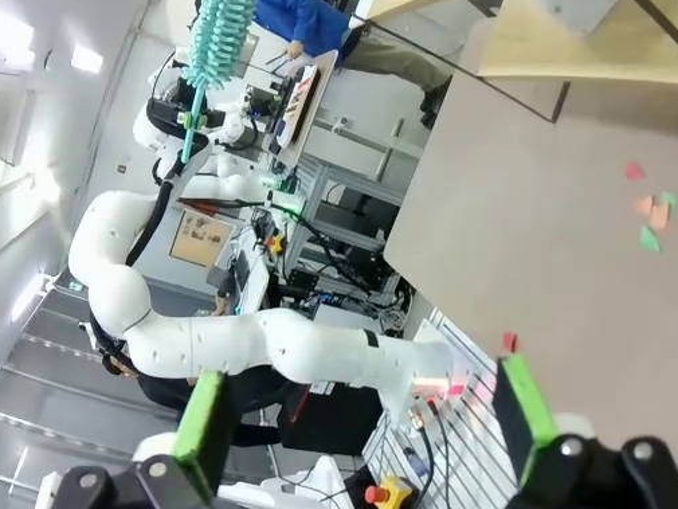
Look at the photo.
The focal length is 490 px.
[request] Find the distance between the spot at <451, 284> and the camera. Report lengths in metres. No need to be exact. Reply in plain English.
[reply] In this image, the depth of the spot at <451, 284> is roughly 0.84 m.
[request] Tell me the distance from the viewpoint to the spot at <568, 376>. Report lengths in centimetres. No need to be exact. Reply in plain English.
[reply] From the viewpoint of this photo, the spot at <568, 376> is 55 cm away.
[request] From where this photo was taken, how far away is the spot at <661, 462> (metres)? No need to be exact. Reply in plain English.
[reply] The estimated depth of the spot at <661, 462> from the camera is 0.08 m.
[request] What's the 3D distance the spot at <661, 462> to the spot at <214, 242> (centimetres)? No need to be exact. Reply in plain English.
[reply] The Euclidean distance from the spot at <661, 462> to the spot at <214, 242> measures 316 cm.
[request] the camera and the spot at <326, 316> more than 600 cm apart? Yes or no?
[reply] no
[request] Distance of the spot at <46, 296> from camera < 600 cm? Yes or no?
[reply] yes
